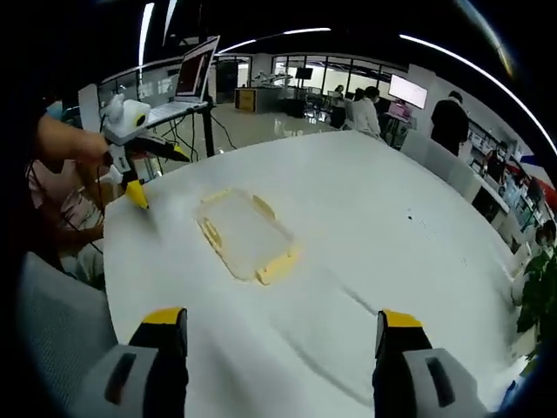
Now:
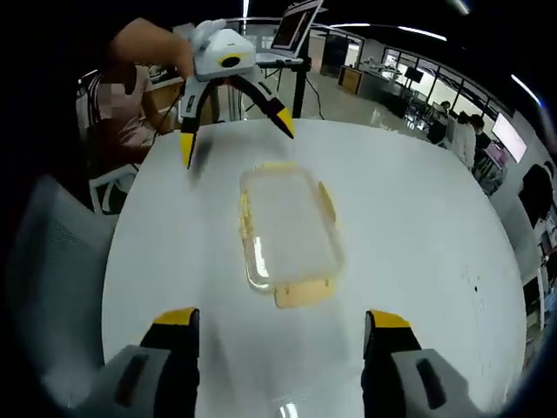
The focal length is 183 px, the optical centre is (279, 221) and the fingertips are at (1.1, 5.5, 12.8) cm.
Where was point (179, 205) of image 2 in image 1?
[154, 251]
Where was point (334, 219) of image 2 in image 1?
[274, 215]
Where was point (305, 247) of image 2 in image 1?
[263, 239]
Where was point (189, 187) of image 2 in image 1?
[153, 236]
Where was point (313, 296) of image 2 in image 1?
[283, 266]
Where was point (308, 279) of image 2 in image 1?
[275, 257]
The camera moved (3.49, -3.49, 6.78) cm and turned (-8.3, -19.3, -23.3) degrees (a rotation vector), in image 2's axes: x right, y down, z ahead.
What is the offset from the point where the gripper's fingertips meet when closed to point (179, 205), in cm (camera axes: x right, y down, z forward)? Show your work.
Match in image 1: (154, 251)
Lens distortion: too large to triangulate
Depth by eye ≈ 22.9 cm
Right of the camera ≈ -14.0 cm
Down from the camera ≈ -2.2 cm
Offset = (right, down, depth) − fingertips = (-14.0, -2.2, 22.9) − (1.1, 5.5, 12.8) = (-15.1, -7.7, 10.1) cm
Would the fingertips close on that exact spot? no
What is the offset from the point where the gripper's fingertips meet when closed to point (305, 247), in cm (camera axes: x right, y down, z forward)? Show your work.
Match in image 1: (263, 239)
Lens distortion: small
Corrected for the turn = (263, 239) rotated by (8.3, 19.3, 23.3) degrees = (323, 218)
Shift in y = 218 − 247 = -29 px
Pixels from centre = 218 − 221 = -3 px
Depth = (focal length × move down − pixels from centre × move ahead) ÷ shift = (183 × (-3.49) − (-3) × 6.78) ÷ (-29) = (-638.67 − (-20.34)) ÷ (-29) = -618.33 ÷ (-29) = 21.3 cm
Right of the camera = (x − centre x) × depth ÷ focal length = (305 − 279) × 21.3 ÷ 183 = 3.0 cm
Down from the camera = (y − centre y) × depth ÷ focal length = (247 − 221) × 21.3 ÷ 183 = 3.0 cm
Offset = (right, down, depth) − fingertips = (3.0, 3.0, 21.3) − (1.1, 5.5, 12.8) = (1.9, -2.5, 8.5) cm
Would the fingertips close on that exact spot? no
